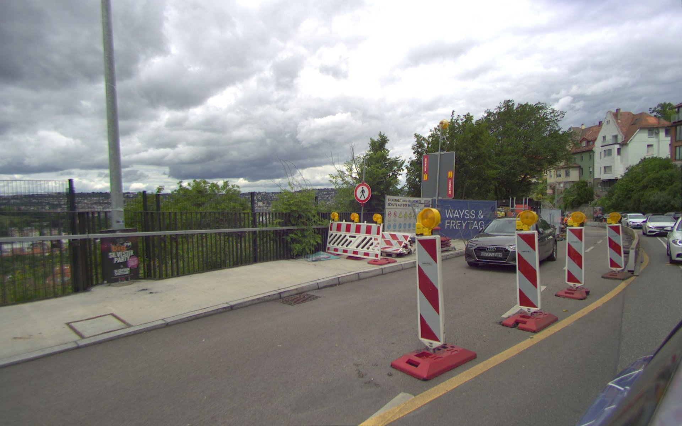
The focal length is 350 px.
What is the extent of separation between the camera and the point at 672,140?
71258 millimetres

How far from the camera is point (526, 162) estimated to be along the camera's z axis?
3334 centimetres

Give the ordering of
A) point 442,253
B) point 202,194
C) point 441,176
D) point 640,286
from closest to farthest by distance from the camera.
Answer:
point 640,286, point 442,253, point 441,176, point 202,194

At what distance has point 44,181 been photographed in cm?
614

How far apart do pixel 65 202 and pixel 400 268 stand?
7.65 metres

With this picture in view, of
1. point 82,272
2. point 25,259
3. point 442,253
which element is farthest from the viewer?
point 442,253

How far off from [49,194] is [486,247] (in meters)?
9.83

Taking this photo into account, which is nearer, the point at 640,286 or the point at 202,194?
the point at 640,286

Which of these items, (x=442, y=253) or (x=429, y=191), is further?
(x=429, y=191)

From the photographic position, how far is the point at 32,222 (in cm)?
579

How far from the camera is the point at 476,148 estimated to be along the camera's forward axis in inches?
917

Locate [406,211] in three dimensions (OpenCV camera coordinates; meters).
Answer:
(2.82, 0.10, 14.25)

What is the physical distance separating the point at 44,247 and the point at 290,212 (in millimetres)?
5592

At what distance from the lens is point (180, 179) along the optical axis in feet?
89.6

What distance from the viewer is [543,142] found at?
112ft

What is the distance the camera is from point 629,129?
245 ft

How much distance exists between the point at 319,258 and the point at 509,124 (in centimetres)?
3211

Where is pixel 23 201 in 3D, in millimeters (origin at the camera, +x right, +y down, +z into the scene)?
(-5209, -121, 5863)

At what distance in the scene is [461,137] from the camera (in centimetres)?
2354

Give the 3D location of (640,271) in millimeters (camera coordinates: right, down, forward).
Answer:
(7504, 1484, 8707)

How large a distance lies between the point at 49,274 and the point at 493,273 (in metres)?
9.90

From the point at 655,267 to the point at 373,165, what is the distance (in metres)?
9.80

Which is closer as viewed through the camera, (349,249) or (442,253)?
(349,249)
